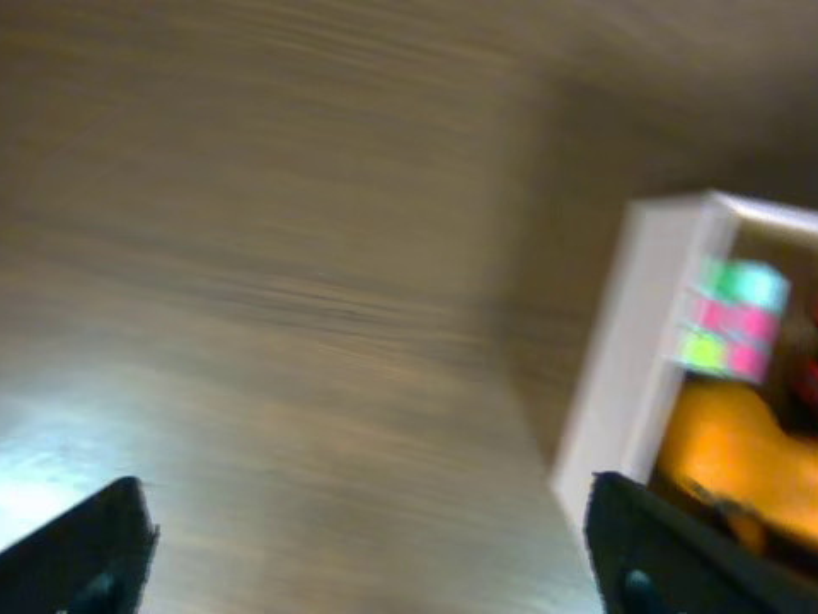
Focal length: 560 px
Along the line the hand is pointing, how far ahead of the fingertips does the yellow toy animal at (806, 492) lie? Around 0.140 m to go.
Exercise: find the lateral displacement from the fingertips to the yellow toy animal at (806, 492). 0.220 m right, more or less.
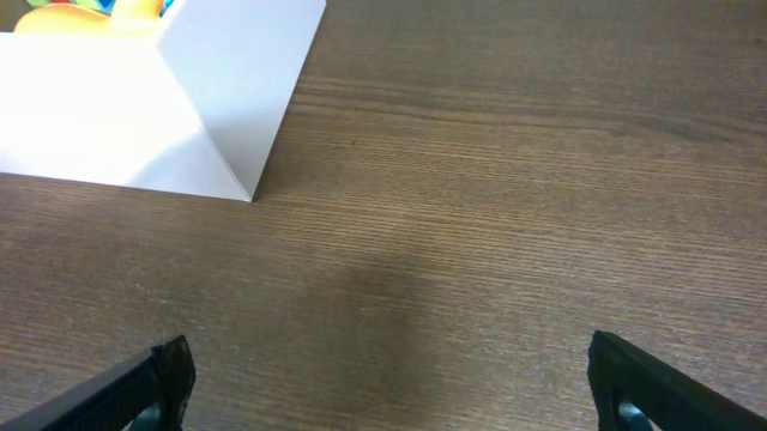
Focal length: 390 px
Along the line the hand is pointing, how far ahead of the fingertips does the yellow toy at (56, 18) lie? Around 0.165 m to go.
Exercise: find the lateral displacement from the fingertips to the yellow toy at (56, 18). 0.179 m left, more or less.
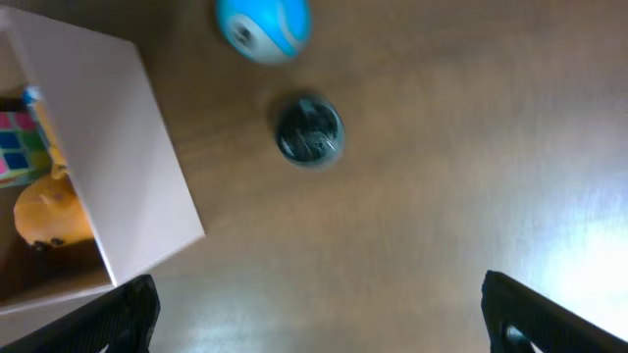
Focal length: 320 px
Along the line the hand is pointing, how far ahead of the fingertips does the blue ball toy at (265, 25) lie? Around 0.151 m to go.
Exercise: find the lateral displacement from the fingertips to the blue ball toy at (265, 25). 0.030 m left, more or less.
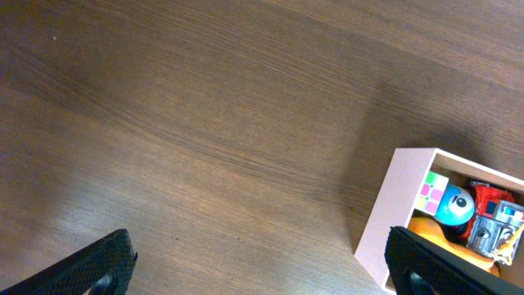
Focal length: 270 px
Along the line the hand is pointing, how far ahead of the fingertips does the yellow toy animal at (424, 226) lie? Around 0.216 m to go.
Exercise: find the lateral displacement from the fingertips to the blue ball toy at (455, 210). 0.270 m right, more or less.
